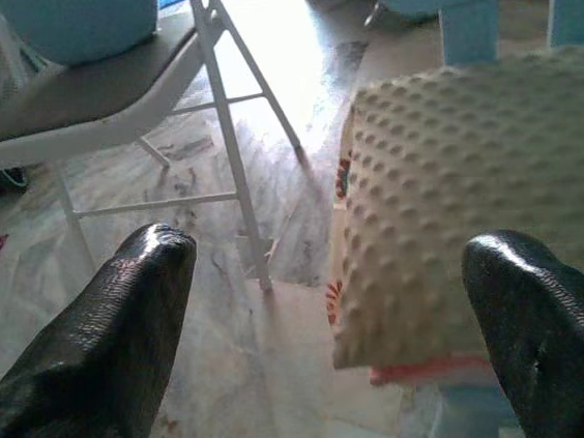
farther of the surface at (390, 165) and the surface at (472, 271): The surface at (390, 165).
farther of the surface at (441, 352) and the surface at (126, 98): The surface at (126, 98).
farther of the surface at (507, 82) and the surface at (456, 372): The surface at (507, 82).
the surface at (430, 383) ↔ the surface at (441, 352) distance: 0.8 inches.
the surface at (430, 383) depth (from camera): 9.3 inches.
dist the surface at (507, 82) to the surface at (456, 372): 8.9 inches.
